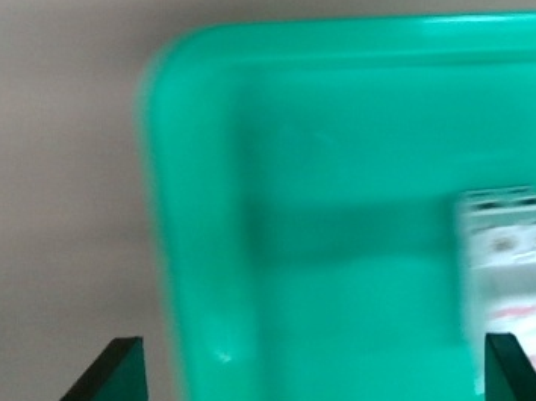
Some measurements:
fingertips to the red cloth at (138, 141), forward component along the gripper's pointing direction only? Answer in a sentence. This photo doesn't show any red cloth.
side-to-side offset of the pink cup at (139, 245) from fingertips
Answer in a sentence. I can't tell, because I don't see any pink cup.
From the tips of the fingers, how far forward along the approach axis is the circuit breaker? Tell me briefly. The circuit breaker: 3.9 cm.
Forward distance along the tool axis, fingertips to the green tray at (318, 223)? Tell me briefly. Around 9.8 cm to go.
